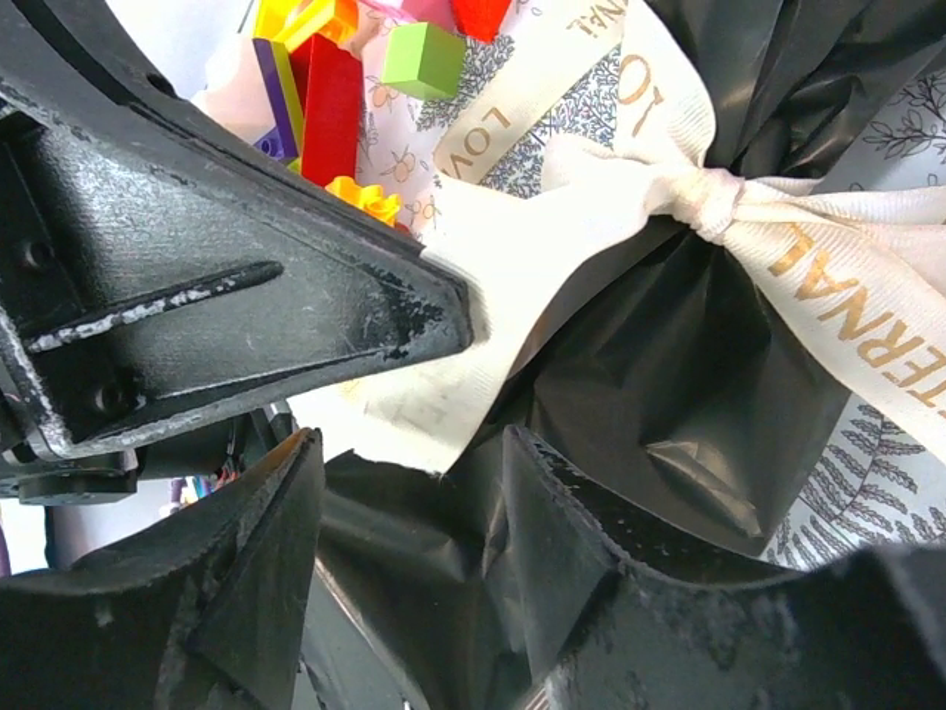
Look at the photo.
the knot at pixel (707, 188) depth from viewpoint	13 centimetres
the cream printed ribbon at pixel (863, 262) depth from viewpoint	12 centimetres
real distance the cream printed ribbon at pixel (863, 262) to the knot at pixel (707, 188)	3 centimetres
